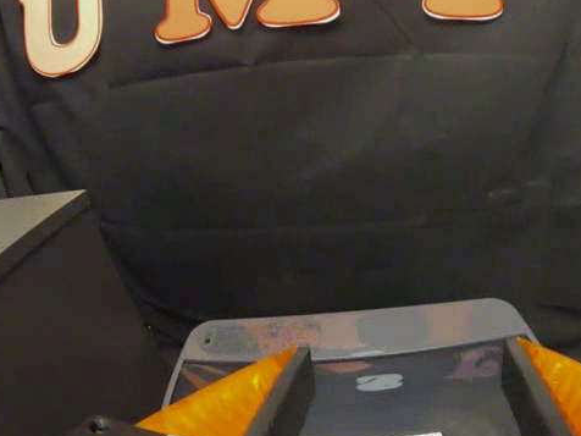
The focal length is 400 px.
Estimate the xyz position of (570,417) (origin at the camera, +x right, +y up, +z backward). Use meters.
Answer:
(0.069, -0.065, -0.075)

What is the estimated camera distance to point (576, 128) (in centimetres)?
67.4

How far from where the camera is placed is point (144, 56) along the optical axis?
748 mm

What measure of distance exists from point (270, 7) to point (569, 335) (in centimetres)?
127.4

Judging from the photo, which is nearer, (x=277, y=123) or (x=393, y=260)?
(x=277, y=123)

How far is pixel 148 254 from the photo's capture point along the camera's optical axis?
3.377 feet

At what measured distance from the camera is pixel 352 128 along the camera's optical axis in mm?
760

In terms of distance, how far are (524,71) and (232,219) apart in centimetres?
72.3

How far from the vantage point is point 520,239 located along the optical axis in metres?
0.82

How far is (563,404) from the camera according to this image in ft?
0.27

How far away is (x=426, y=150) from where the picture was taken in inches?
29.82

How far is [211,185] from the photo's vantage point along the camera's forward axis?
872mm

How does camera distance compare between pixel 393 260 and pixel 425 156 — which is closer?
pixel 425 156

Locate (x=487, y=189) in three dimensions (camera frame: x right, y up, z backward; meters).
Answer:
(0.417, 0.067, -0.778)

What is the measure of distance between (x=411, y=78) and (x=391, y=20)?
0.453 ft

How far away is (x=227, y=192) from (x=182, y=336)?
63.8cm

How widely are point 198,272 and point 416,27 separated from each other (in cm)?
82.4

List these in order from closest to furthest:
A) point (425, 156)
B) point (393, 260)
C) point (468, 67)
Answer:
point (468, 67), point (425, 156), point (393, 260)

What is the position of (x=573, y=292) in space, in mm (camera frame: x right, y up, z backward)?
(750, -253, -877)

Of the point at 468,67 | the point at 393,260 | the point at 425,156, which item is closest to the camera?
the point at 468,67

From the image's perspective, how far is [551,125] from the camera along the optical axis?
68.9cm

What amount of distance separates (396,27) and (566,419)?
749mm
